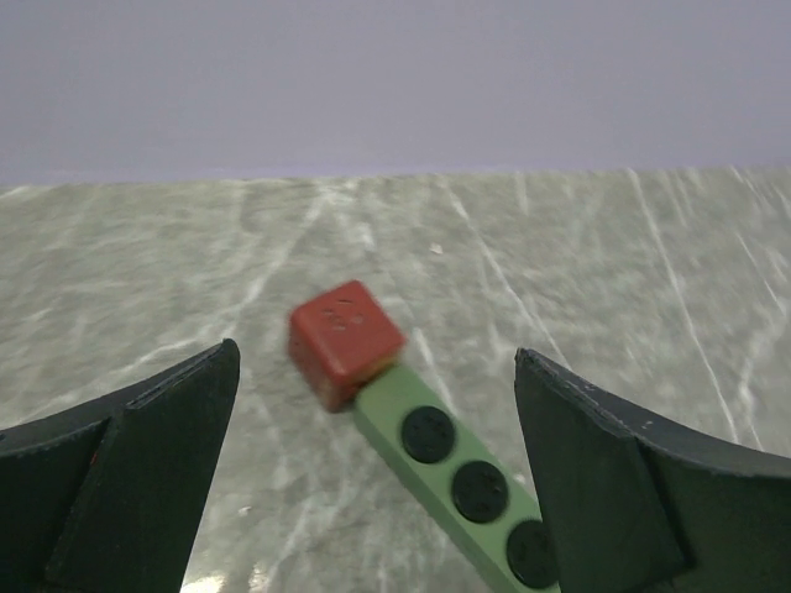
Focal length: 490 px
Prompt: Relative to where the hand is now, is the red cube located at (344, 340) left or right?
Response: Left.

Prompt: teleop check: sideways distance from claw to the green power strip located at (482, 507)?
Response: Right: 58 mm.

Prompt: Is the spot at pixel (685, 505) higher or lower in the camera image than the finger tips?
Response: Lower.

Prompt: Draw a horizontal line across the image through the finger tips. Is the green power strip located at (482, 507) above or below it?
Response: Below.

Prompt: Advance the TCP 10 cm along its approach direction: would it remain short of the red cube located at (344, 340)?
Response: No.

